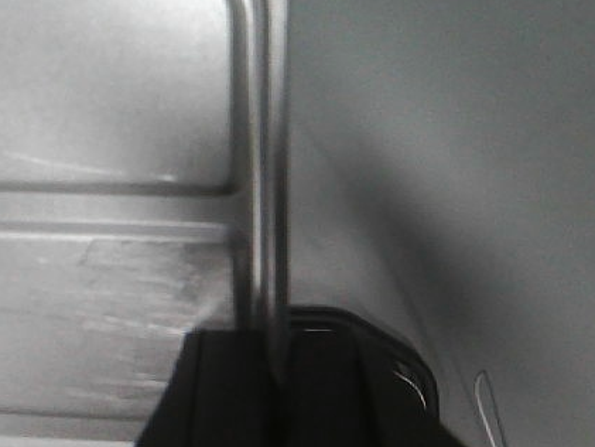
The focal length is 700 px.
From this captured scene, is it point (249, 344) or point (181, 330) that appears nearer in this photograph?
point (249, 344)

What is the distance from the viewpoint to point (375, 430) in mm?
83

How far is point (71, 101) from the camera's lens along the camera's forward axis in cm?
14.0

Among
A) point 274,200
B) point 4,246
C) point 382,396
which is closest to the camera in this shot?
point 382,396

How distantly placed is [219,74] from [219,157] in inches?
1.07

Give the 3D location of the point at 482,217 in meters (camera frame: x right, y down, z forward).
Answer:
(0.242, -0.009, 0.930)

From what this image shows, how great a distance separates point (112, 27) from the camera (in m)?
0.117

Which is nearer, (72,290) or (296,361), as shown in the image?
(296,361)

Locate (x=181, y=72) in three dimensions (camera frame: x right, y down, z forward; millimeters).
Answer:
(-20, -26, 118)

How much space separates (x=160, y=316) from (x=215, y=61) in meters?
0.060

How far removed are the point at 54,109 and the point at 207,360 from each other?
7.1 cm

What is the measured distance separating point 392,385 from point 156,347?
2.79 inches

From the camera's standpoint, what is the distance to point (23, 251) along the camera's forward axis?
14.8 centimetres

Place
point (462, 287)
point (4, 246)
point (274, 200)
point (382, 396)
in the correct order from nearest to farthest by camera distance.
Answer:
1. point (382, 396)
2. point (274, 200)
3. point (4, 246)
4. point (462, 287)

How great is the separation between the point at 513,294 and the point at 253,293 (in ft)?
2.813

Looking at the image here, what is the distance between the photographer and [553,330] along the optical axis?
930mm

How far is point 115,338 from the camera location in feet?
0.499

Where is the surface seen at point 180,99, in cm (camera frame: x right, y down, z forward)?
(-2.0, -2.2, 12.0)

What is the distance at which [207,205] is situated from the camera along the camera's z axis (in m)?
0.144

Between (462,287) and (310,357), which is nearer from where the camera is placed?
(310,357)

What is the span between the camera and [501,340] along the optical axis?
0.929 meters

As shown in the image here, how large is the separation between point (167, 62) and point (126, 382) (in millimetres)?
74

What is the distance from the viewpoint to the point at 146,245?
0.147 metres
